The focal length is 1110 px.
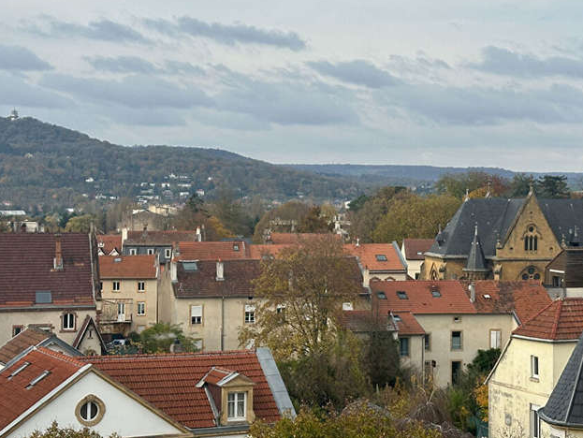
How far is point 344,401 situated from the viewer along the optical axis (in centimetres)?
4705

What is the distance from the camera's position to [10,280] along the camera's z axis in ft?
197

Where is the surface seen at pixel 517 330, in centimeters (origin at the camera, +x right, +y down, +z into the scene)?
(572, 284, 2818)

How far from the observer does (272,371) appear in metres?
31.5

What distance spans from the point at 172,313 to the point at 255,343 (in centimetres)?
1065

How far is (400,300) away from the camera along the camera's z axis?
206 ft

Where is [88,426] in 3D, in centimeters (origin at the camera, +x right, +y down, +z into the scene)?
(-487, 497, 2744)

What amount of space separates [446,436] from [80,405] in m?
15.8

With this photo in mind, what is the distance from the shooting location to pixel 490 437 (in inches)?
1180

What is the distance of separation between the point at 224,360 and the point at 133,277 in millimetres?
43703

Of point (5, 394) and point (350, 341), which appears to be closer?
point (5, 394)

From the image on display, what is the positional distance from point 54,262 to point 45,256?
2.60ft

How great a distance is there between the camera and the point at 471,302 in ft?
207

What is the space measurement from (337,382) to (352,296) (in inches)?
402

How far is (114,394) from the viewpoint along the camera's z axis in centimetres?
2778

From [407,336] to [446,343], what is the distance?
325 centimetres

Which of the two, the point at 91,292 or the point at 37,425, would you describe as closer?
the point at 37,425

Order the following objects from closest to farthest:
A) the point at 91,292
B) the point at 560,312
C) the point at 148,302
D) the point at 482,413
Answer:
1. the point at 560,312
2. the point at 482,413
3. the point at 91,292
4. the point at 148,302

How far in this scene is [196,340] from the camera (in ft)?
212

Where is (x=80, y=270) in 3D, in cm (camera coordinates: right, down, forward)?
(-1145, 281, 6174)

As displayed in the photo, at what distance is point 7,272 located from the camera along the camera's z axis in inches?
2387

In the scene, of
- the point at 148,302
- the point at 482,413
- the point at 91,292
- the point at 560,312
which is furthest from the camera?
the point at 148,302

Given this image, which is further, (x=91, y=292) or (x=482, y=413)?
(x=91, y=292)
